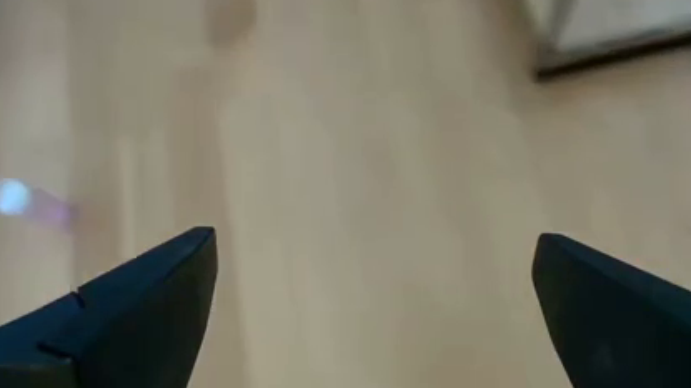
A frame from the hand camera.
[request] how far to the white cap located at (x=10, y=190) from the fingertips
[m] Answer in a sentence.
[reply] The straight-line distance between the gripper tips and the white cap located at (x=10, y=190) is 0.386 m.
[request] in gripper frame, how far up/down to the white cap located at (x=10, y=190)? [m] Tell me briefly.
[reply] Go 0.102 m down.
